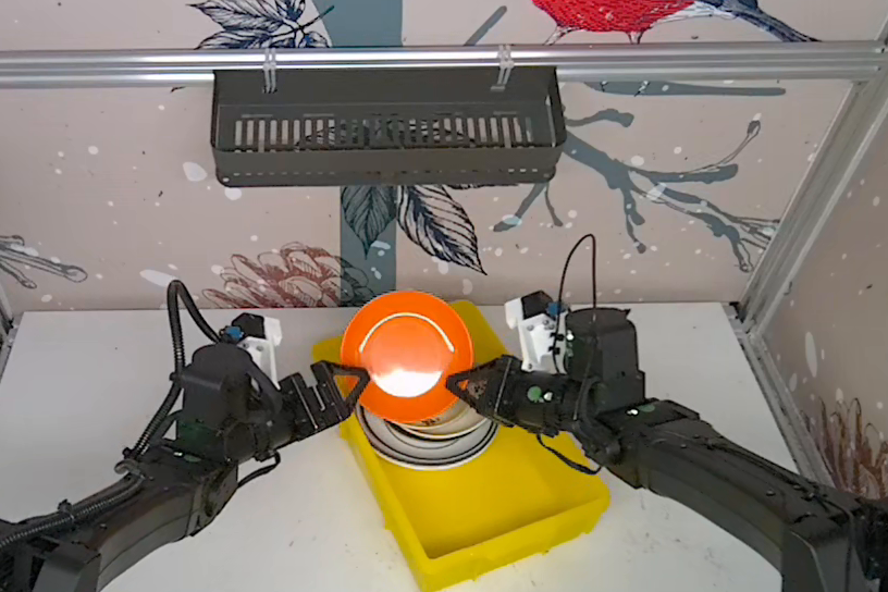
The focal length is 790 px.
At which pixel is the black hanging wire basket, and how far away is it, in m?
(273, 127), 0.971 m
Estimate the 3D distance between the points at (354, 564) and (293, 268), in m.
0.494
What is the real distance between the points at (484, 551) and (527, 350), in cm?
22.7
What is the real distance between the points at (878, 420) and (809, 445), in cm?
14.7
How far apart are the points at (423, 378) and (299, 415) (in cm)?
17.7
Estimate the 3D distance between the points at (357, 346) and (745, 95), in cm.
61.4
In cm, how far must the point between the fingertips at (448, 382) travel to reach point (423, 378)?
2.9
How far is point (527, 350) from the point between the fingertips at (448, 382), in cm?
10.7
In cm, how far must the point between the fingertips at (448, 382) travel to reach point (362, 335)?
11.4
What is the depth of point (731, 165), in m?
1.106
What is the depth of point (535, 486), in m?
1.041
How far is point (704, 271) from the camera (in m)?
1.246
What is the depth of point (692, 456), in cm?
63.1
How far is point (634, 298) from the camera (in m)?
1.290
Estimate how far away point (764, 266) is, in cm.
124.5
